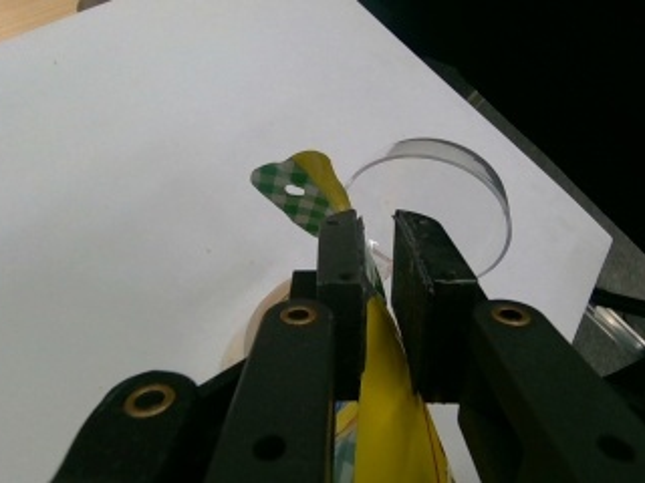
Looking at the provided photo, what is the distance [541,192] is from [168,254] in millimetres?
385

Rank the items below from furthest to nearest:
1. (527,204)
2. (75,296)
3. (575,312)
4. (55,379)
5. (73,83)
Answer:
1. (527,204)
2. (575,312)
3. (73,83)
4. (75,296)
5. (55,379)

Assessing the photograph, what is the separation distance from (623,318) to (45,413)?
1.665 metres

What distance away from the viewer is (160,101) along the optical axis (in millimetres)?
350

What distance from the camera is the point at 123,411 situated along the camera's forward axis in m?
0.057

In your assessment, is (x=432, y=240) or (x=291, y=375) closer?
(x=291, y=375)

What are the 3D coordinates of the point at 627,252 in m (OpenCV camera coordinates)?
(1.068, 0.039, 1.494)

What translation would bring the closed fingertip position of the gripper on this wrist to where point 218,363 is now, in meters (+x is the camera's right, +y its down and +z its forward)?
(-0.080, 0.078, 0.176)

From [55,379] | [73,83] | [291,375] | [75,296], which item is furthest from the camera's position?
[73,83]

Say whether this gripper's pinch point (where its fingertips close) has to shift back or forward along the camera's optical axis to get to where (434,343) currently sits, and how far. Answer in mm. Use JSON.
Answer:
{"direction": "back", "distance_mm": 29}

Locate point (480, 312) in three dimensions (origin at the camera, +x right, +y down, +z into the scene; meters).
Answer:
(0.027, 0.012, 0.074)

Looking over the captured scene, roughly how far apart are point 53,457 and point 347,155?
0.989 ft

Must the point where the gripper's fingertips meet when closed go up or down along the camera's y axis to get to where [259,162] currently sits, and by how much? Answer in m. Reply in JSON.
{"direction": "up", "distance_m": 0.067}

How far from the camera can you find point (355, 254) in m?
0.091

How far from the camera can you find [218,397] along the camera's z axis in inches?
2.69

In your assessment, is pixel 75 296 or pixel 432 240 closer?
pixel 432 240

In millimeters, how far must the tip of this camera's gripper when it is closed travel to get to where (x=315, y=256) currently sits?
232

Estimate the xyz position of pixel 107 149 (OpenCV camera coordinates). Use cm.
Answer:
(-15.5, -6.6, 31.9)

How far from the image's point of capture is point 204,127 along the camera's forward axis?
1.163 feet

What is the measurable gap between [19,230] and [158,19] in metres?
0.219

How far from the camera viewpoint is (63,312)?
0.878 ft

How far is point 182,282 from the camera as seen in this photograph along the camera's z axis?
0.300 m

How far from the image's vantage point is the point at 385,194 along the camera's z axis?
0.196 metres

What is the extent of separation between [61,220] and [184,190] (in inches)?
3.23

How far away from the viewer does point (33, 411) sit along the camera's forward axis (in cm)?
24.3

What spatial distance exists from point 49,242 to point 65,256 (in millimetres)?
14

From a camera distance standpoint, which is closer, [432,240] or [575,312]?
[432,240]
